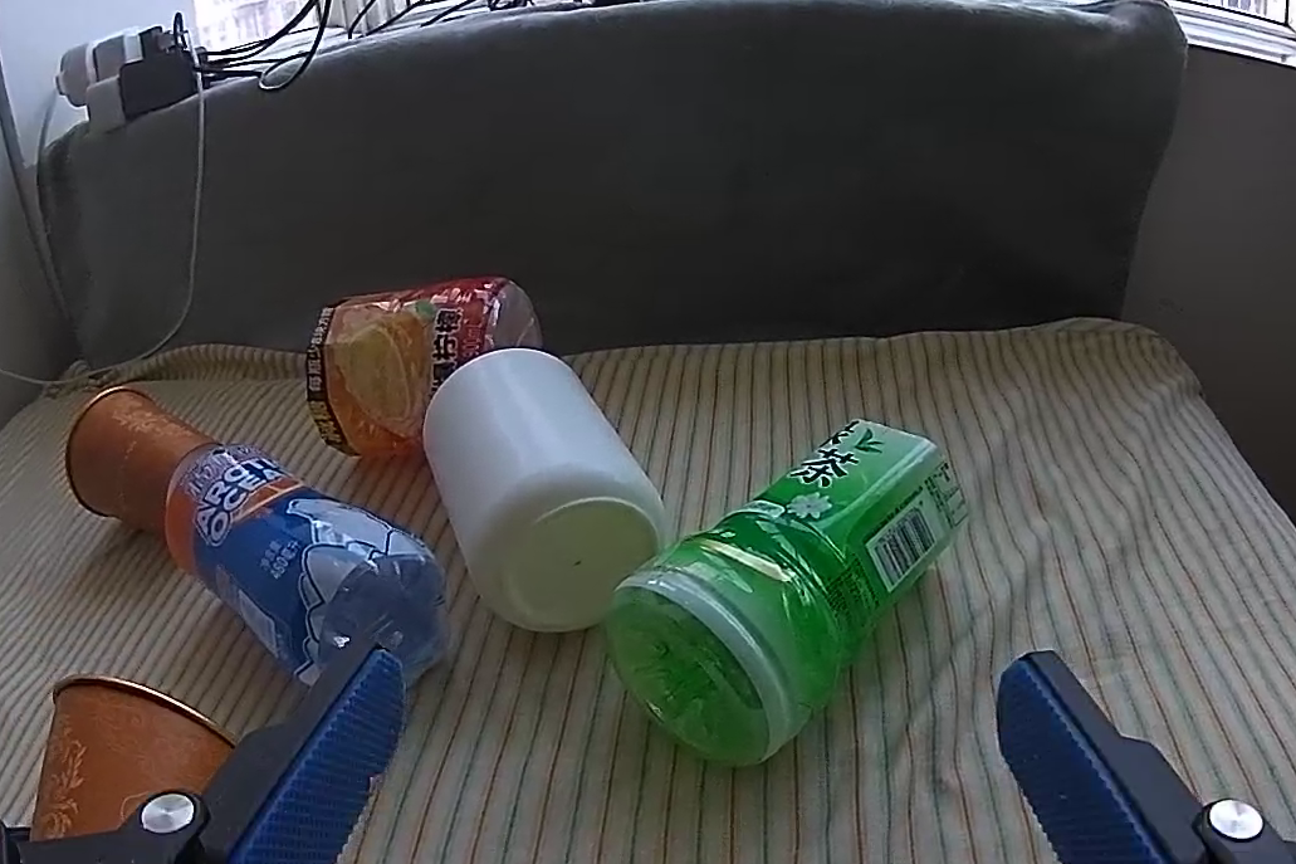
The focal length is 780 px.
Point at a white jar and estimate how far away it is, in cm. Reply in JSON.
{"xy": [552, 511], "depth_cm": 23.7}
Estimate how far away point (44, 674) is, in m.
0.248
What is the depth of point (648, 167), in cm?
42.6
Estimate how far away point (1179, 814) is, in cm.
6.6
